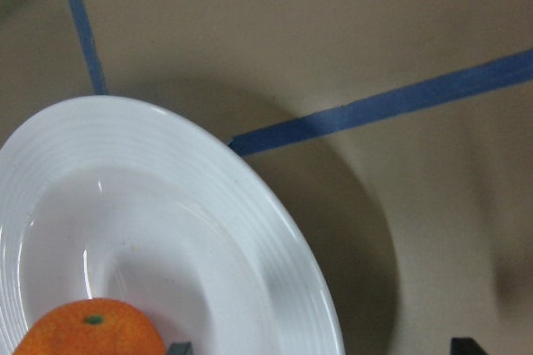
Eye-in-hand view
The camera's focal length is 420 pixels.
Relative to the end effector, the orange at <92, 351> falls on the left.
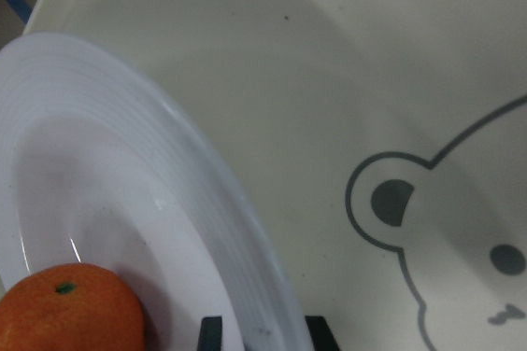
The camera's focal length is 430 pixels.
Relative to the end effector, the orange at <64, 335> falls on the left.
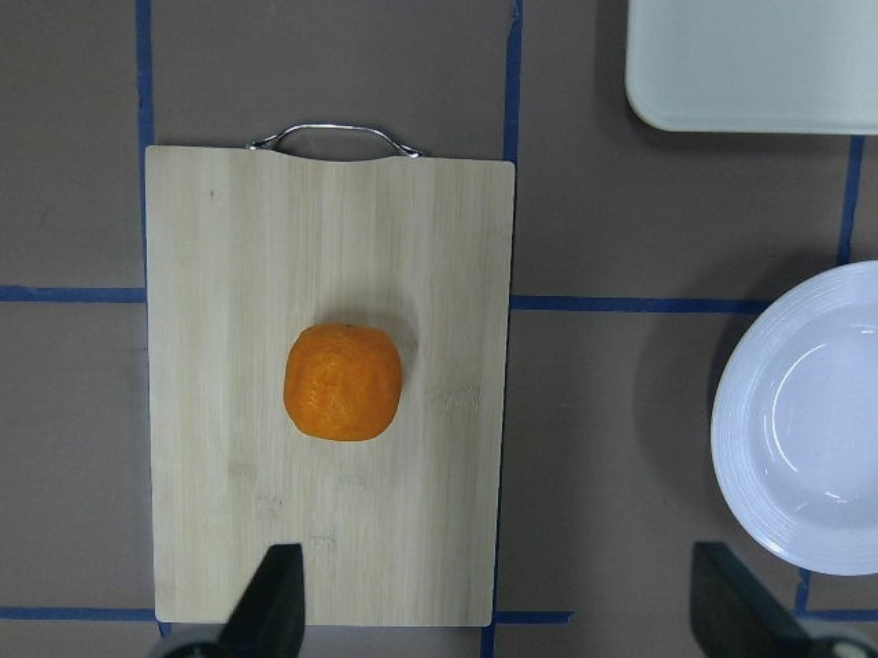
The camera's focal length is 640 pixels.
Relative to the end effector, the orange at <343, 383> falls on the left.
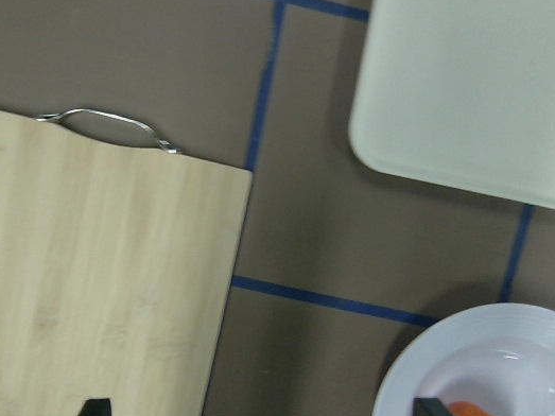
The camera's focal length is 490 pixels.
Relative to the end effector, the light wooden cutting board at <83, 254> falls on the left.
